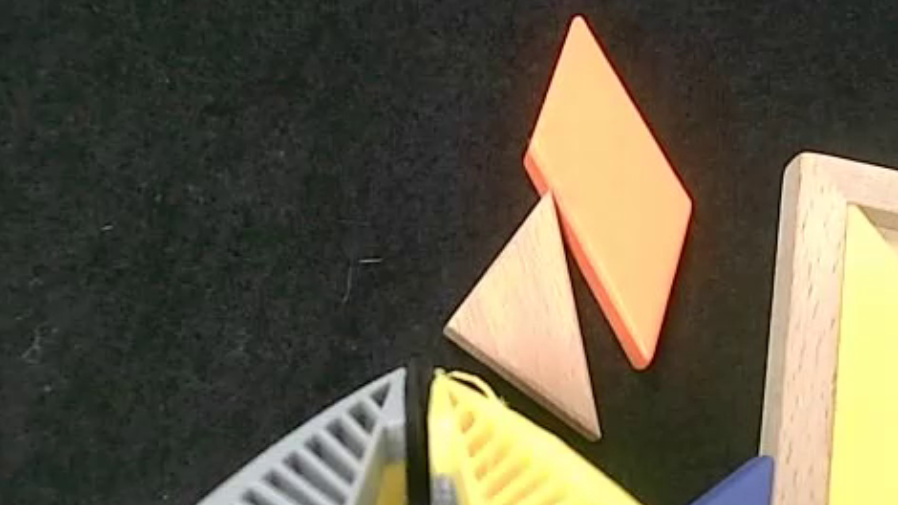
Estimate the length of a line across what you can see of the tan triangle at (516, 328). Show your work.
True size ≈ 2.4 cm
Opposite edges: (453, 341), (576, 316)
Apparent size = √((576 - 453)² + (341 - 316)²) = 126 px
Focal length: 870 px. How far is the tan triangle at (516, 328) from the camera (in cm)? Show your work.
Distance from the camera = focal length × true size / apparent size = 870 × 2.4 / 126 = 16.6 cm
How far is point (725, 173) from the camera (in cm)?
18.4
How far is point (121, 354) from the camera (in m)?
0.160
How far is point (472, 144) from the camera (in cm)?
18.1
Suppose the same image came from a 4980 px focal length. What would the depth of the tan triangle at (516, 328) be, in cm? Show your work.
Distance from the camera = focal length × true size / apparent size = 4980 × 2.4 / 126 = 94.9 cm
